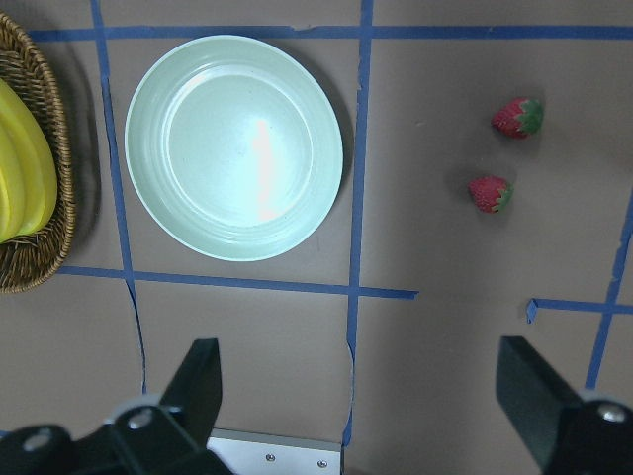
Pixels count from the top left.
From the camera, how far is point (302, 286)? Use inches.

18.2 inches

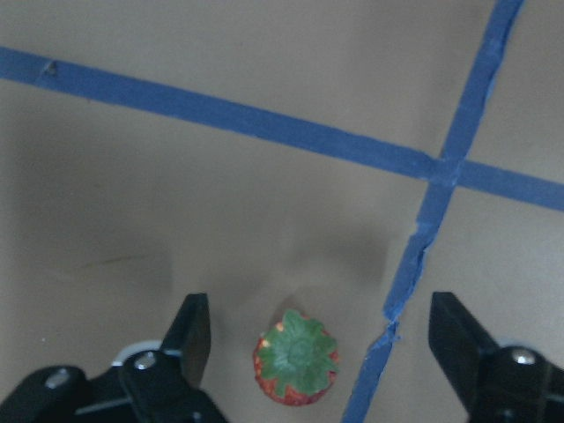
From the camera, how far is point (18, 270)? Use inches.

6.0 inches

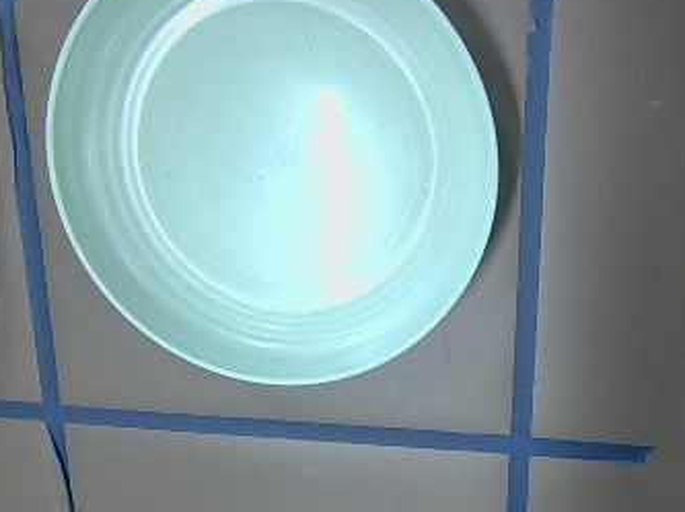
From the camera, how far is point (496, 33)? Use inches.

15.9 inches

